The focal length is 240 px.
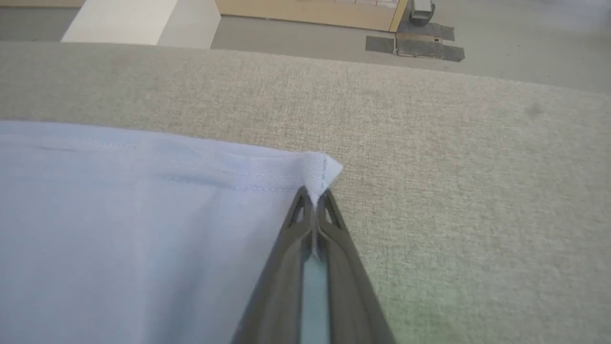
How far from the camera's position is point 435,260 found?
11.9cm

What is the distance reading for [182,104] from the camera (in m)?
0.16

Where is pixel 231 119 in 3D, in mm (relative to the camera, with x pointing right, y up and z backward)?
(-49, 34, -154)

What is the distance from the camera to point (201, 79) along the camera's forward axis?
170 mm

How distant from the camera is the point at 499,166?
14.2 centimetres

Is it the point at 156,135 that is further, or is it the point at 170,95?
the point at 170,95

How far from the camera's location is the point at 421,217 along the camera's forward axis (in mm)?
128

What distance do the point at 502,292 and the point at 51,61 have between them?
13.93 inches

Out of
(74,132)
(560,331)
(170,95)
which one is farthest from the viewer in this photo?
(170,95)

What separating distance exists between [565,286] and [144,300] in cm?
21.3

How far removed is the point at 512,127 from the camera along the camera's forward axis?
156mm

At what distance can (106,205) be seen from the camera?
0.13 meters

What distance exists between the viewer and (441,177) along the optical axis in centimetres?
13.9

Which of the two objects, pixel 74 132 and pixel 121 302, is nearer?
pixel 121 302

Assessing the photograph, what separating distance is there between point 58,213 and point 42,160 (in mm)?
42

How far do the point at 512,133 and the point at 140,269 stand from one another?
239mm

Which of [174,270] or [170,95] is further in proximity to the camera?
[170,95]

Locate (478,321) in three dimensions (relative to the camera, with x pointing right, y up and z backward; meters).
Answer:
(0.081, -0.071, -0.107)

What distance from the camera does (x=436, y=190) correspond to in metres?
0.14

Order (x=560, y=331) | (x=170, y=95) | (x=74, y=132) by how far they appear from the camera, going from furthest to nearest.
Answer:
(x=170, y=95), (x=74, y=132), (x=560, y=331)

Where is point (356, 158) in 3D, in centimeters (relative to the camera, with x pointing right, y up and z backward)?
(3.1, 0.8, -14.4)

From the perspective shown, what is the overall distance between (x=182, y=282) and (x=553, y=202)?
0.694 feet

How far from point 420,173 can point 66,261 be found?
0.665ft
